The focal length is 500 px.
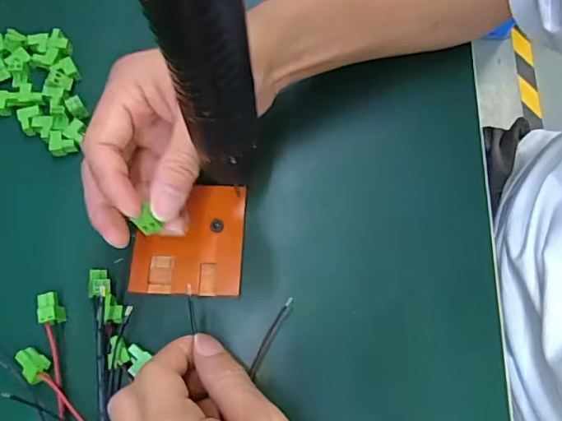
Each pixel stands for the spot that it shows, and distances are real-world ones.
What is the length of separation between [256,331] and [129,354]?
7.9 centimetres

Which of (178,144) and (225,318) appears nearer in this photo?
(178,144)

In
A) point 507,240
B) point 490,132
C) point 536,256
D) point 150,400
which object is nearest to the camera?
point 150,400

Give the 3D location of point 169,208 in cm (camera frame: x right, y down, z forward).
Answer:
(-6.0, -0.1, 27.0)

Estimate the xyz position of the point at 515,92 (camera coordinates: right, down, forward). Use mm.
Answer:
(598, -301, 1267)

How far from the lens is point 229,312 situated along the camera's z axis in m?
0.32

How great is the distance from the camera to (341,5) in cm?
31.2

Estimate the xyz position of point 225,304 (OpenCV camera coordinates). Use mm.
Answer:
(-37, 61, 324)

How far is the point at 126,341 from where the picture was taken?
0.31 meters

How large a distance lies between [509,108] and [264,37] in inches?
46.16

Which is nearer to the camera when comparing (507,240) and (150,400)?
(150,400)

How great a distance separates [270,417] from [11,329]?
18.7 cm

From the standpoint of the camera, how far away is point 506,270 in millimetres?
419

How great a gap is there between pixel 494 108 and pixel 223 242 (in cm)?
116.3

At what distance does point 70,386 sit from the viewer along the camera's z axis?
30.8 centimetres

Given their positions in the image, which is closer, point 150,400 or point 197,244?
point 150,400

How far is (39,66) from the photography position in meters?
0.39

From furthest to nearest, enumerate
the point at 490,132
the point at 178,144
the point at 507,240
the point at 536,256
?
the point at 490,132 → the point at 507,240 → the point at 536,256 → the point at 178,144

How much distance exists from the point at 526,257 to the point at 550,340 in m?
0.07

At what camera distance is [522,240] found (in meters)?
0.40

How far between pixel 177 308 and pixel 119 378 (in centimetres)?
5.3

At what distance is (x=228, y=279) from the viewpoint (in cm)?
32.7

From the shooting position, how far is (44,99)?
14.61 inches
